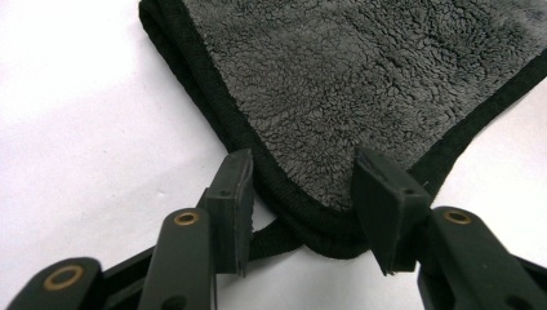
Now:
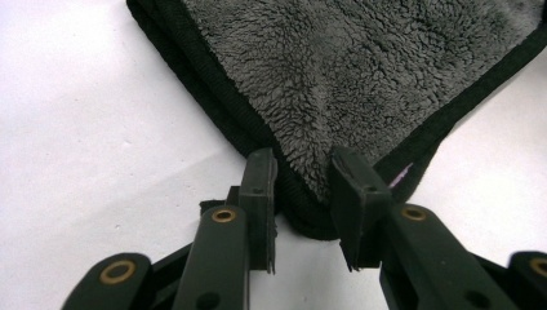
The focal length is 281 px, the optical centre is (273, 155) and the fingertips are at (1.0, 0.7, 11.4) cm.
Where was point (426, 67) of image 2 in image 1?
[440, 83]
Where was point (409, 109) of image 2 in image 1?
[427, 123]
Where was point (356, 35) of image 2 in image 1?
[370, 52]
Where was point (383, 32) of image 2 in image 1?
[396, 48]
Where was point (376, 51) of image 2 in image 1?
[389, 67]
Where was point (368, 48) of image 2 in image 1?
[381, 65]
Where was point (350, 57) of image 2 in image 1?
[365, 74]
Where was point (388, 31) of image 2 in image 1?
[401, 47]
